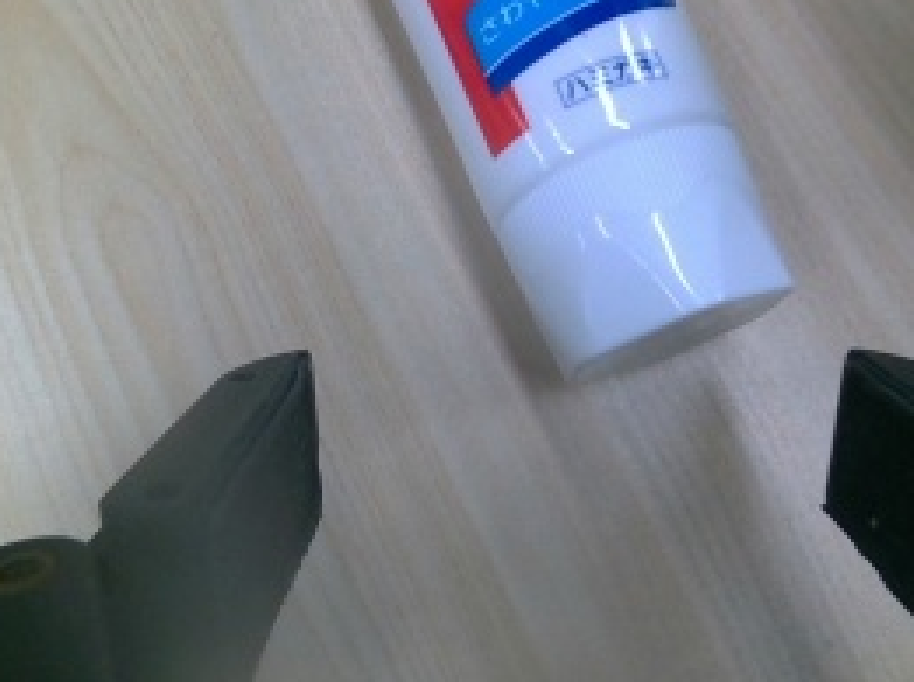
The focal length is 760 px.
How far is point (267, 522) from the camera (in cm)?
7.9
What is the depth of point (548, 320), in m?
0.110
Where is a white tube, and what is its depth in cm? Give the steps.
Pixel: (548, 26)
Endpoints: (468, 166), (706, 63)
Apparent span = √((706 - 468)² + (166 - 63)²) = 259 px
Physical span ≈ 3.7 cm
Depth = focal length × physical span / apparent span = 760 × 3.7 / 259 = 10.9 cm
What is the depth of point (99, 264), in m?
0.142
